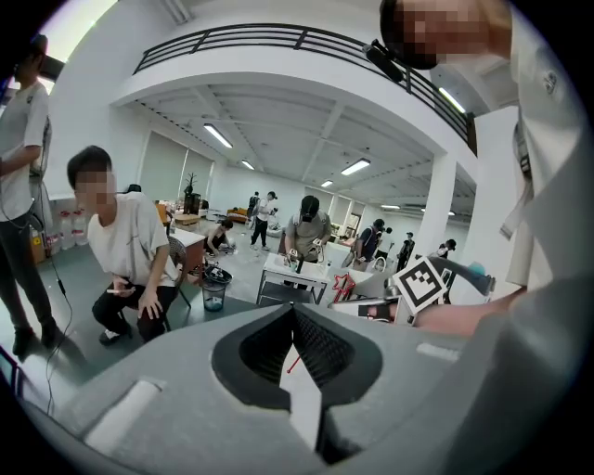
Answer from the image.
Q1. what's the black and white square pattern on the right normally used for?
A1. It's a fiducial marker, used so cameras can track position and orientation.

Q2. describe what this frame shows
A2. A fisheye view past a dark gripper into a bright white workshop with a balcony above, where several people stand, sit or work around tables.

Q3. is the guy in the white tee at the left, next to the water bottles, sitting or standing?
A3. sitting down

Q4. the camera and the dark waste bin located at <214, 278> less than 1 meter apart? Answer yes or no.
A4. no

